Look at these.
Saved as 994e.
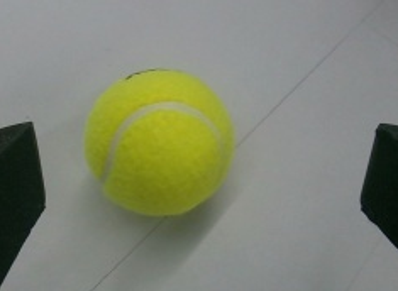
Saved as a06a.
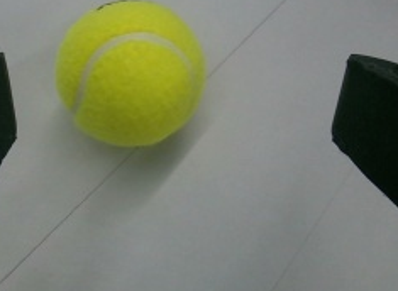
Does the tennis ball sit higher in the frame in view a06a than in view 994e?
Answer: Yes
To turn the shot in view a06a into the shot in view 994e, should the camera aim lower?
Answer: No
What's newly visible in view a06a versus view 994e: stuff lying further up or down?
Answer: Down
